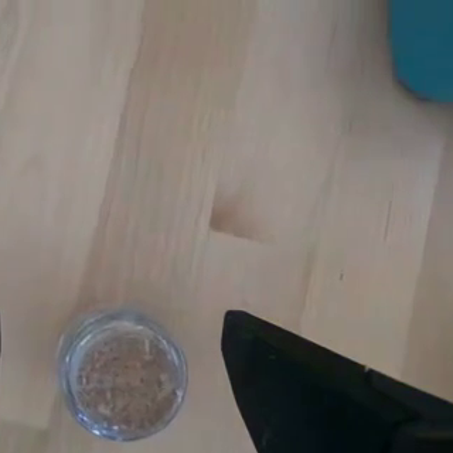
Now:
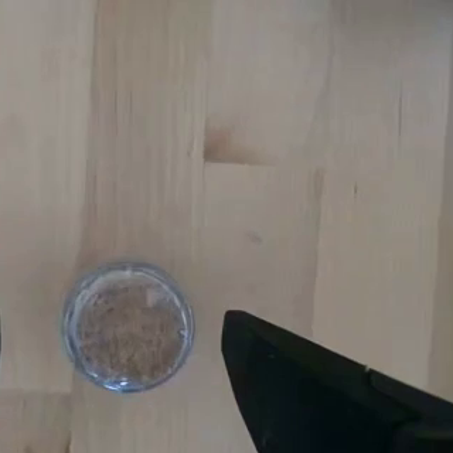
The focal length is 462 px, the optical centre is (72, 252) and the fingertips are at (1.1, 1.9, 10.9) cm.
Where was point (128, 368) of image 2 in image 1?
[120, 417]
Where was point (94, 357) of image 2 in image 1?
[90, 403]
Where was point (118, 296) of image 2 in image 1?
[122, 347]
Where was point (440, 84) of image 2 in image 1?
[427, 191]
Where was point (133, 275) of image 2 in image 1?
[136, 328]
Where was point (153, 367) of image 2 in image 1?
[145, 420]
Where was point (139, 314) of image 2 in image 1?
[139, 367]
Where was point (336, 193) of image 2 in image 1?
[323, 277]
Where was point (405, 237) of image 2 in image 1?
[380, 326]
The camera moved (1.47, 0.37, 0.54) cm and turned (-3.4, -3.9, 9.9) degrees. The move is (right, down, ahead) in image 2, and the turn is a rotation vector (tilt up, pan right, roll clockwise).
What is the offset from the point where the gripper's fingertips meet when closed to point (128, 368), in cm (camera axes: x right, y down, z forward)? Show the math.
Same point in image 1: (120, 417)
Lens distortion: small
Corrected for the turn = (120, 417) rotated by (3.4, 3.9, -9.9) degrees = (176, 375)
Disparity in x = 176 − 128 = 48 px
Pixels from centre = 176 − 72 = 104 px
Depth = (focal length × move right − pixels from centre × move ahead) / disparity = (462 × 1.47 − 104 × 0.54) / 48 = (679.14 − 56.16) / 48 = 622.98 / 48 = 13.0 cm
Right of the camera = (x − centre x) × depth / focal length = (128 − 72) × 13.0 / 462 = 1.6 cm
Down from the camera = (y − centre y) × depth / focal length = (368 − 252) × 13.0 / 462 = 3.3 cm
From the fingertips = (right, down, depth) − fingertips = (1.6, 3.3, 13.0) − (1.1, 1.9, 10.9) = (0.5, 1.4, 2.1) cm
Is that point where the fingertips would close? no
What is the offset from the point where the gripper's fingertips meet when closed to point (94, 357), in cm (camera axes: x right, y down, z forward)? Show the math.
Same point in image 1: (90, 403)
Lens distortion: small
Corrected for the turn = (90, 403) rotated by (3.4, 3.9, -9.9) degrees = (144, 366)
Disparity in x = 144 − 94 = 50 px
Pixels from centre = 144 − 72 = 72 px
Depth = (focal length × move right − pixels from centre × move ahead) / disparity = (462 × 1.47 − 72 × 0.54) / 50 = (679.14 − 38.88) / 50 = 640.26 / 50 = 12.8 cm
Right of the camera = (x − centre x) × depth / focal length = (94 − 72) × 12.8 / 462 = 0.6 cm
Down from the camera = (y − centre y) × depth / focal length = (357 − 252) × 12.8 / 462 = 2.9 cm
From the fingertips = (right, down, depth) − fingertips = (0.6, 2.9, 12.8) − (1.1, 1.9, 10.9) = (-0.5, 1.0, 1.9) cm
Is that point where the fingertips would close? maybe
